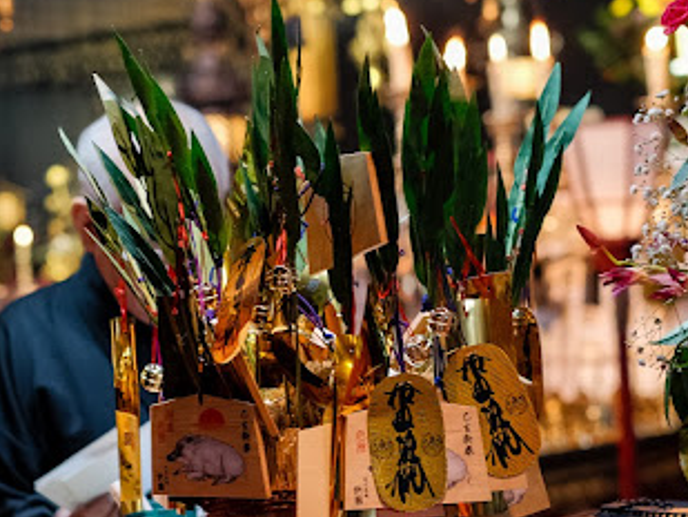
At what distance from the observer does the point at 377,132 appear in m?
1.63

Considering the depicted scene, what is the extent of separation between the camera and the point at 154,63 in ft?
12.4

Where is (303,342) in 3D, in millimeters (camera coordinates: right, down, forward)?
(-42, 87, 1620)

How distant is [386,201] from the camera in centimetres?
162

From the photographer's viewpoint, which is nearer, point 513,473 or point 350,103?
point 513,473

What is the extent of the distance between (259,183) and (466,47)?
2.54m

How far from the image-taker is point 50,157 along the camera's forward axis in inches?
144

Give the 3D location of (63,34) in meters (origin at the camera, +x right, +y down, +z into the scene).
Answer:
(-0.67, -0.54, 3.71)

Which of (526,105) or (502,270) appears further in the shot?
(526,105)

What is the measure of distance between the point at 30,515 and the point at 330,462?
1.59 m

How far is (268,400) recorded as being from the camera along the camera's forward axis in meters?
1.62

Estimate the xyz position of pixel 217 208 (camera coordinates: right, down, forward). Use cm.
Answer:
(-14, -5, 168)

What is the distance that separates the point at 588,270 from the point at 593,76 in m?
0.58

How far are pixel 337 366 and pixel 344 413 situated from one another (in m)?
0.06

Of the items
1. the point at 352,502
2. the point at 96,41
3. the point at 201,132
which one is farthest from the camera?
the point at 96,41

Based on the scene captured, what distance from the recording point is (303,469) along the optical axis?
153 centimetres

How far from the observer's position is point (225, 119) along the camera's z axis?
386cm

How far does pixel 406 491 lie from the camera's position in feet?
4.97

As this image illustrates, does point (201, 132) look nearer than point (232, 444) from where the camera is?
No

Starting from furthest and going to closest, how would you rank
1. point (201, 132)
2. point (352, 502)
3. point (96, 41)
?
point (96, 41)
point (201, 132)
point (352, 502)

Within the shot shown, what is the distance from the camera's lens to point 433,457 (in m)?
1.52

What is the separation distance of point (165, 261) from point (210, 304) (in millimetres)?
70

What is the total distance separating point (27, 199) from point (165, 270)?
202 cm
